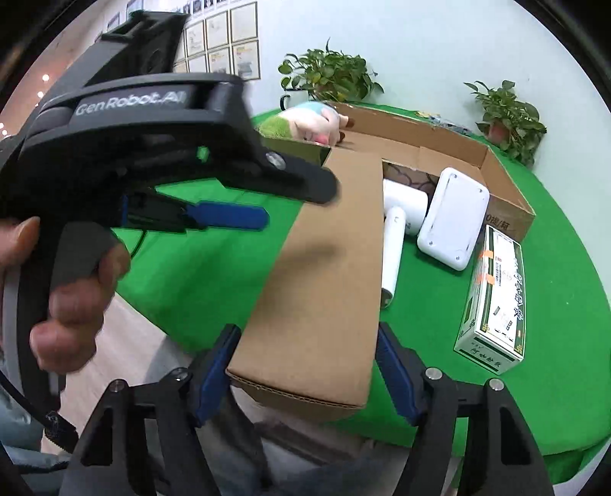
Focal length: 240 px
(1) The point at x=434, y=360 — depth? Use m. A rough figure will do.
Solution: Roughly 0.18m.
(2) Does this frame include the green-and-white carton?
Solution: yes
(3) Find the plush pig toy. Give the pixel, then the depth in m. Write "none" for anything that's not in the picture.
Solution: x=313, y=122, 0.35m
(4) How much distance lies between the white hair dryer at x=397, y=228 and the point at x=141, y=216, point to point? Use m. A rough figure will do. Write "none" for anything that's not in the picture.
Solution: Roughly 0.25m.
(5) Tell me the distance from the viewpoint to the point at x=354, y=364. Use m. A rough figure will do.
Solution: It's 0.10m away.
